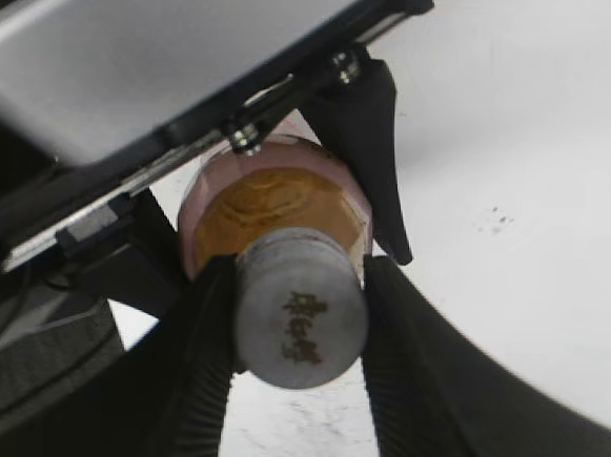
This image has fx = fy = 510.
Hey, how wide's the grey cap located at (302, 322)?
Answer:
26mm
